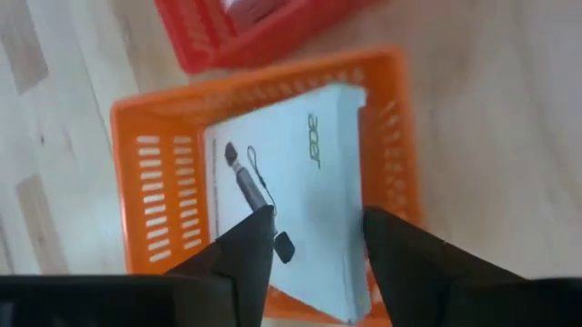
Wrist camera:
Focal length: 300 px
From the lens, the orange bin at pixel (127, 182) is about 151mm away.
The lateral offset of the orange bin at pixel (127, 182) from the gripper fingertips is 95mm to the left.
